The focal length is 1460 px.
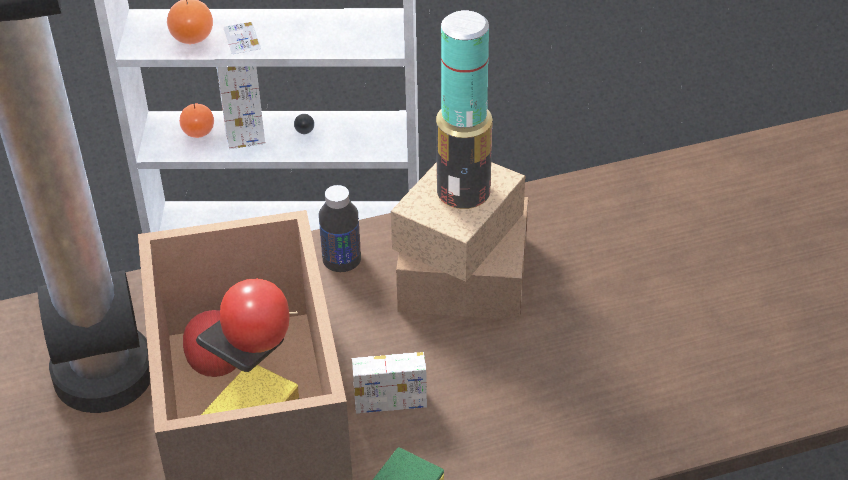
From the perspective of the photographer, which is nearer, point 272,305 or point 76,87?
point 272,305

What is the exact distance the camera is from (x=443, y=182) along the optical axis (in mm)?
1753

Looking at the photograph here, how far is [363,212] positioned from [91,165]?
620mm

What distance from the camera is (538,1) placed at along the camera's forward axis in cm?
356.7

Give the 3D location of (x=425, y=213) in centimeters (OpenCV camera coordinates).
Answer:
(0.2, -3.2, 177.0)

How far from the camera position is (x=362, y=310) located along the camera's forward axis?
6.081 ft

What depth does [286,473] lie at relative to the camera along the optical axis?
159.4cm

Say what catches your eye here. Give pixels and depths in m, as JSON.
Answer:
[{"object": "can", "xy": [464, 68], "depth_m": 1.628}]

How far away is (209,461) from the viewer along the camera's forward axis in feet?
5.096

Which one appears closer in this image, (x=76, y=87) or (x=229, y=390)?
(x=229, y=390)

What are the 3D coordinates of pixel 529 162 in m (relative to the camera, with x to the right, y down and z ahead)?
(0.227, -0.167, 3.143)

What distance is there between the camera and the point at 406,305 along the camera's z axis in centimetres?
184.0

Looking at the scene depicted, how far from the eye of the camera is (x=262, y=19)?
8.778 feet

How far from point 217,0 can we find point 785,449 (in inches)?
89.03

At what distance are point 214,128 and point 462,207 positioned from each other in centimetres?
117.3

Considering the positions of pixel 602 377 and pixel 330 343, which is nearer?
pixel 330 343

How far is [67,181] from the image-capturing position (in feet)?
4.859

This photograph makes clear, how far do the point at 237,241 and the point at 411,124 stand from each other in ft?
3.281
